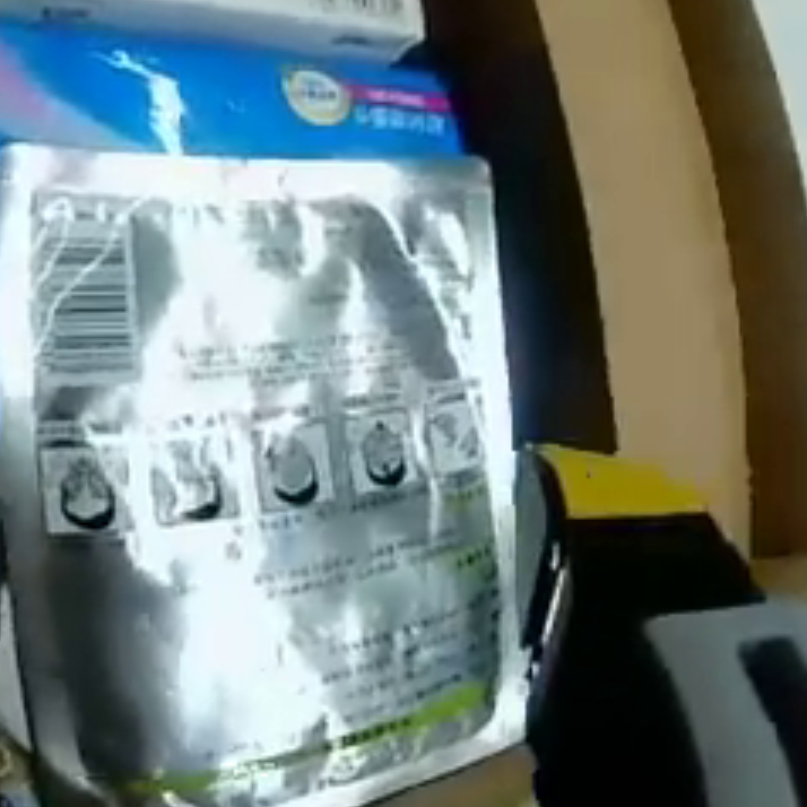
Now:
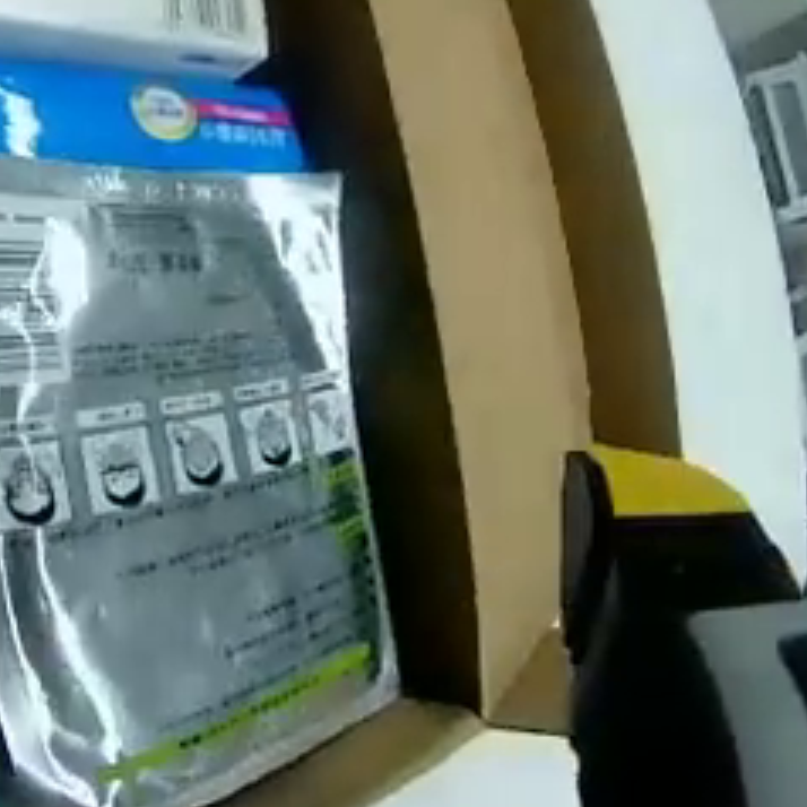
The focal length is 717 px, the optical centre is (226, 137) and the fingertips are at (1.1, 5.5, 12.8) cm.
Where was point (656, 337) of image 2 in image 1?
out of view
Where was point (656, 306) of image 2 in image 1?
out of view
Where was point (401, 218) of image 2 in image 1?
[564, 213]
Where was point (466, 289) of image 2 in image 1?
[627, 292]
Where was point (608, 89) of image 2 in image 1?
[769, 79]
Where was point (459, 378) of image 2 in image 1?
[621, 391]
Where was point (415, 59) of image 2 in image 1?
[574, 45]
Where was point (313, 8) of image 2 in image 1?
out of view
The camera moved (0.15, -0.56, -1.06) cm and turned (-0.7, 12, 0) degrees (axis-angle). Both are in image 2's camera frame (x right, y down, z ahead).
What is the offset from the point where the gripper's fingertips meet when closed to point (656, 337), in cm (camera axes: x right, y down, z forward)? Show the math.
Same point in image 1: out of view, so can't triangulate
Depth by eye ≈ 25.9 cm
Right of the camera ≈ 18.4 cm
Down from the camera ≈ 8.6 cm
From the fingertips = (right, down, depth) - fingertips = (18.4, 8.6, 25.9) - (1.1, 5.5, 12.8) = (17.3, 3.1, 13.1) cm
Between the fingers? no
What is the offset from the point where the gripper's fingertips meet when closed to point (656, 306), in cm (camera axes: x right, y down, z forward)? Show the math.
Same point in image 1: out of view, so can't triangulate
Depth by eye ≈ 26.2 cm
Right of the camera ≈ 18.5 cm
Down from the camera ≈ 7.3 cm
From the fingertips = (right, down, depth) - fingertips = (18.5, 7.3, 26.2) - (1.1, 5.5, 12.8) = (17.4, 1.8, 13.4) cm
Between the fingers? no
